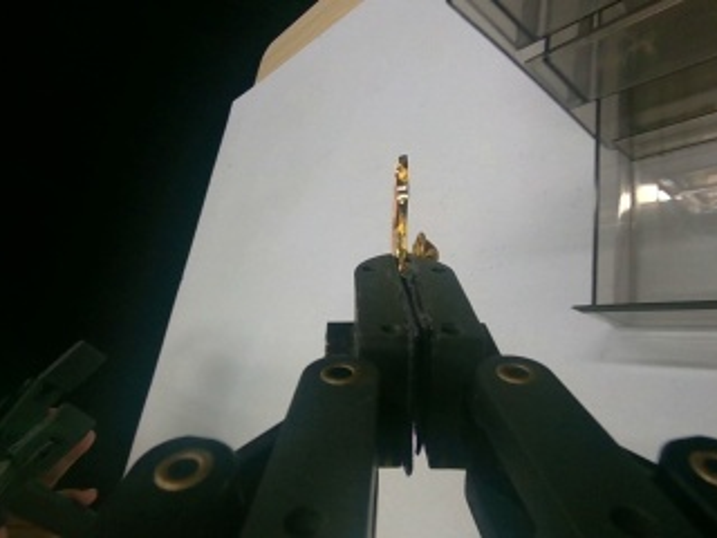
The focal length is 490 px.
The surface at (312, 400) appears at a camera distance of 0.066m.
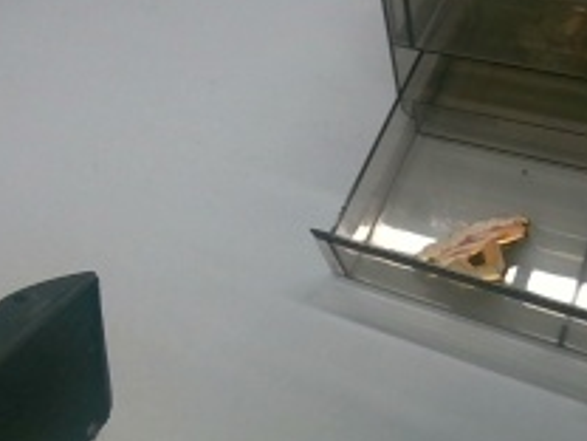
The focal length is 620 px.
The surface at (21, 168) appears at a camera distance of 0.287m.
